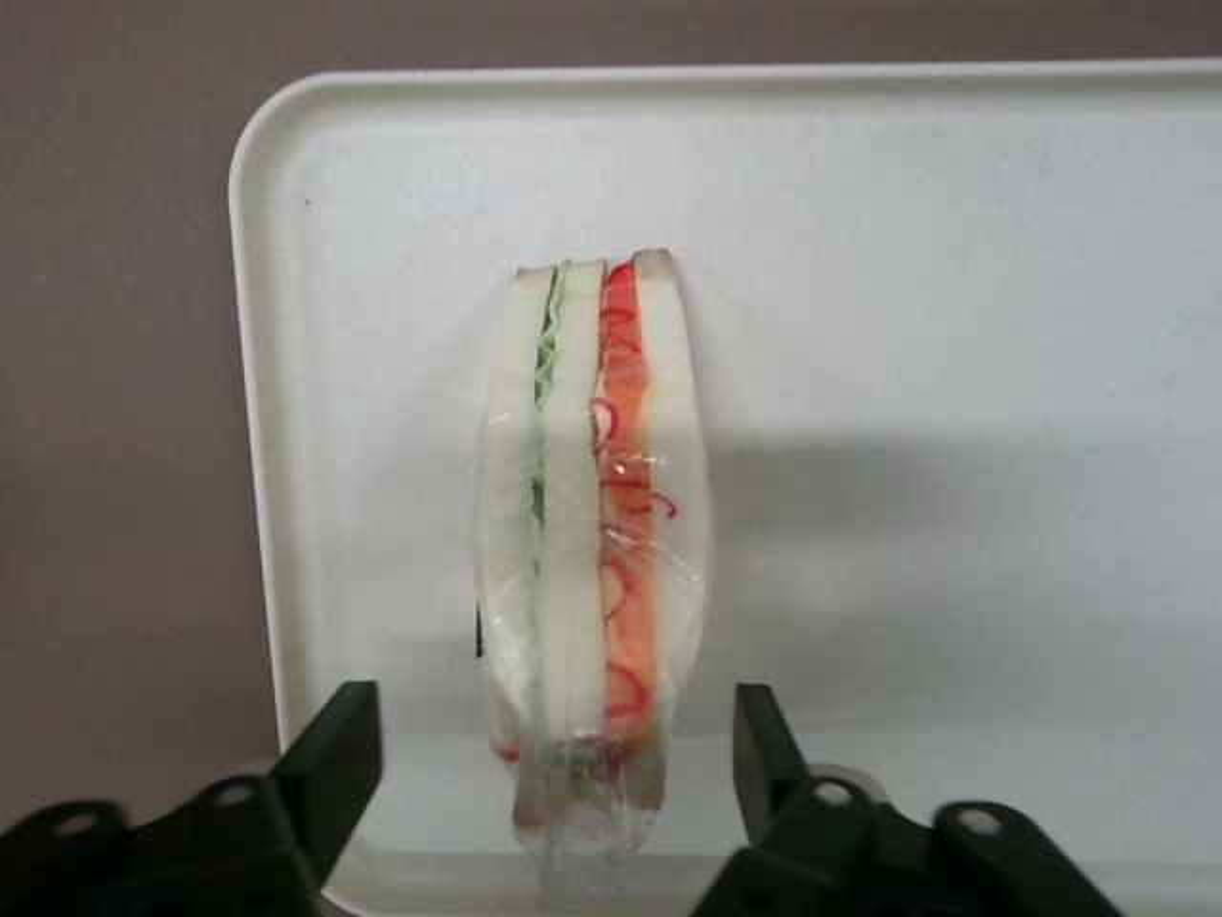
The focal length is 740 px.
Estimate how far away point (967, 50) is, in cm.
20.6
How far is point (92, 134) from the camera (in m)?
0.220
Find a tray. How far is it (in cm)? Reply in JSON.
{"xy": [957, 285], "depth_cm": 21.7}
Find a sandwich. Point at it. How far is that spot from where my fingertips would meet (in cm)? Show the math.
Where the fingertips would meet: pixel (561, 706), depth ≈ 16.3 cm
Sandwich: pixel (592, 554), depth ≈ 15.9 cm
Forward = object depth − fingertip depth = 15.9 − 16.3 = -0.4 cm
Right of the fingertips ≈ 0.7 cm
Down from the fingertips ≈ -3.4 cm
Total distance = √(forward² + right² + down²) = √((-0.4)² + 0.7² + (-3.4)²) = 3.5 cm
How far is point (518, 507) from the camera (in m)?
0.166
